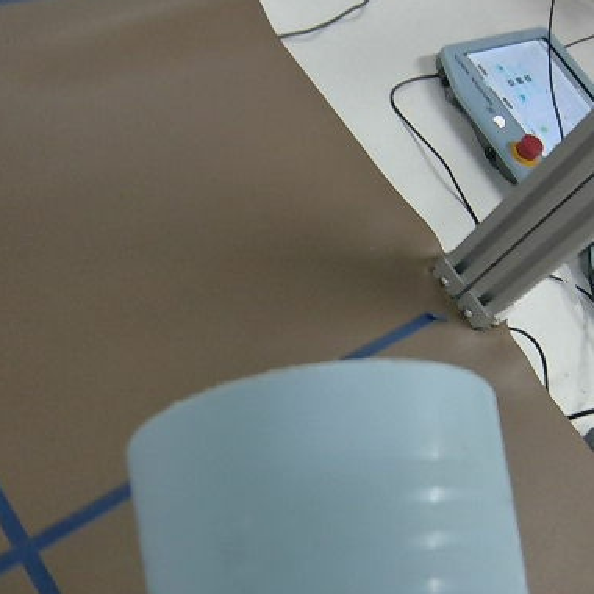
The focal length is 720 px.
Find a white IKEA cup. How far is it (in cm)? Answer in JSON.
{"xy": [329, 527], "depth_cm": 10.4}
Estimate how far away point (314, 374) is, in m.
0.111
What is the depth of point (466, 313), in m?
0.587
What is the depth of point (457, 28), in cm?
95.9
